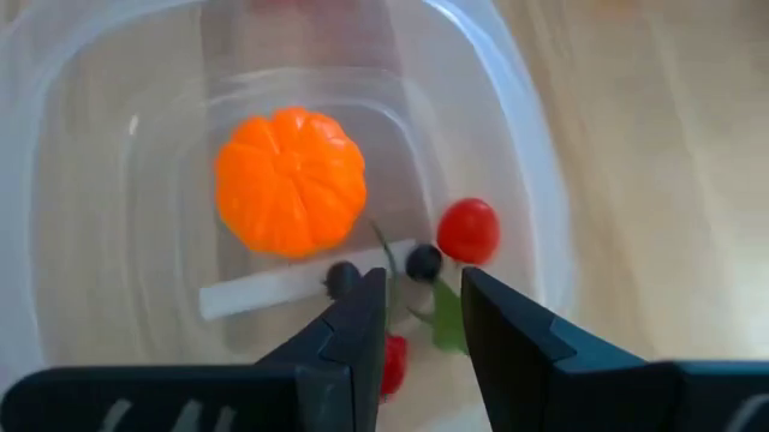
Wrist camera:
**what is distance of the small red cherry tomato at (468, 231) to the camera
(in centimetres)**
around 15.4 centimetres

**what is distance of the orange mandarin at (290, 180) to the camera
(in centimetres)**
around 12.7 centimetres

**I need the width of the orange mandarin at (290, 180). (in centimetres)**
around 5.0 centimetres

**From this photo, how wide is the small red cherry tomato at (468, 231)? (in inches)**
around 1.0 inches

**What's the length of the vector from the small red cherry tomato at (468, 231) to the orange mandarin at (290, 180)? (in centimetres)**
around 7.1 centimetres

